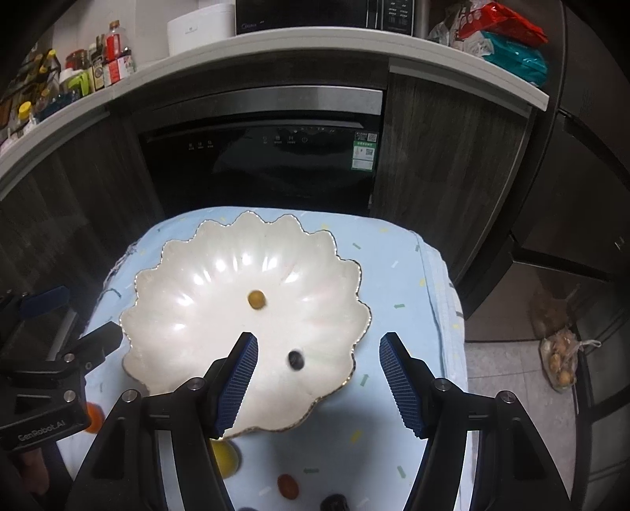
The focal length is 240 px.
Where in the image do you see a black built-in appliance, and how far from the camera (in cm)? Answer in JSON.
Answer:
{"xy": [260, 165], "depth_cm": 48.1}

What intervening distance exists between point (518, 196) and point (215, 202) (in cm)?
73.5

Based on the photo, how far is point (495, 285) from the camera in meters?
0.496

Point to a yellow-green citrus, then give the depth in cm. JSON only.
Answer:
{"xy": [225, 458], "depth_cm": 15.8}

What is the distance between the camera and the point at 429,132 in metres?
0.372

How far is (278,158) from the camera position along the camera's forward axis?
1.521 ft

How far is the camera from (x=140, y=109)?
13.89 inches

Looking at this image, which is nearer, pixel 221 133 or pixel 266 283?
pixel 266 283

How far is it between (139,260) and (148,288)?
145 mm

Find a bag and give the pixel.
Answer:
(559,362)

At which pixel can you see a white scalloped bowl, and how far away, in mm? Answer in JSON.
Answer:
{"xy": [189, 315], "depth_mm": 284}

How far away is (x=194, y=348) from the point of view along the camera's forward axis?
0.254 metres

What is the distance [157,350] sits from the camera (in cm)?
22.8

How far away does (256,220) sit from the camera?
1.068 feet

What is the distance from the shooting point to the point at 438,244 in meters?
0.579

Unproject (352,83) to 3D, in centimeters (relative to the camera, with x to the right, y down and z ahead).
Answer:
(5.6, -32.9, 32.6)

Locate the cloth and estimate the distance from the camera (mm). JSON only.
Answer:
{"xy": [394, 283], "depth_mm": 326}

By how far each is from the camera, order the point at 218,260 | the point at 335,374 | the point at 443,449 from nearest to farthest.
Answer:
the point at 443,449
the point at 335,374
the point at 218,260

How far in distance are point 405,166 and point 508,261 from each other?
0.328 metres

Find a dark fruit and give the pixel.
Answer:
[335, 503]

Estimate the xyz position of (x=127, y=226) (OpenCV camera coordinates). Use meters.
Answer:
(-0.523, -0.125, 0.501)

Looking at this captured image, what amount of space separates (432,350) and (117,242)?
0.719 m

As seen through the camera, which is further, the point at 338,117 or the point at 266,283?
the point at 338,117
